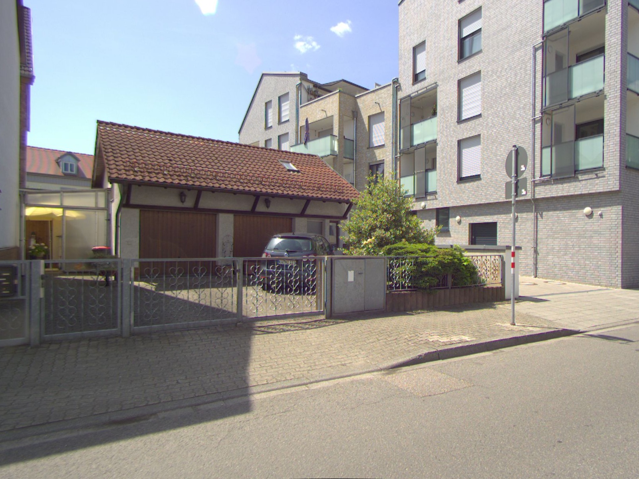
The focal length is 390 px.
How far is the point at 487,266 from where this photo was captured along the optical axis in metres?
10.5

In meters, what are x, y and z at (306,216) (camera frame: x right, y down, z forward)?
(-0.49, -0.88, 16.02)

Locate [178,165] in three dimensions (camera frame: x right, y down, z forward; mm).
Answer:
(-4524, -2296, 12982)

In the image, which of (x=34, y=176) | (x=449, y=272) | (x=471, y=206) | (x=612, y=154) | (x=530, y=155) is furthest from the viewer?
(x=34, y=176)

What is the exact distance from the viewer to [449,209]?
19753 millimetres

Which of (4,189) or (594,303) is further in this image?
(4,189)

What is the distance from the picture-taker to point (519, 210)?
16.4 metres

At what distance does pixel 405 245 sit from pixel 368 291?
185 cm

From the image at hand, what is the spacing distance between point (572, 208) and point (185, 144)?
14.8 metres

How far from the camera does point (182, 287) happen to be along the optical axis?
10.5 meters

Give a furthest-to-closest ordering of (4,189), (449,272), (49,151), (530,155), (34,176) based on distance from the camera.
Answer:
(49,151) > (34,176) > (530,155) > (4,189) > (449,272)

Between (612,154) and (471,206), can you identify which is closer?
(612,154)

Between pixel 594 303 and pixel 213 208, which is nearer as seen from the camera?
pixel 594 303

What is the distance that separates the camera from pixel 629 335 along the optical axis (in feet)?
21.7

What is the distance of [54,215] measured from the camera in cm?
1387

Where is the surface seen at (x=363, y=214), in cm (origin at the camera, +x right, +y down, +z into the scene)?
(139, -75, 1223)

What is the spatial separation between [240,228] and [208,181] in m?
2.54

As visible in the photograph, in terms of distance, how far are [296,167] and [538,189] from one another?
32.6 feet

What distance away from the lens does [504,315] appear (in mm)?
7783

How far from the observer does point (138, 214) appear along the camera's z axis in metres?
12.9

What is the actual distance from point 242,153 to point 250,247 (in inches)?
149

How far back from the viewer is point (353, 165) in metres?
25.8

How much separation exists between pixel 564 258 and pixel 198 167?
1382 cm
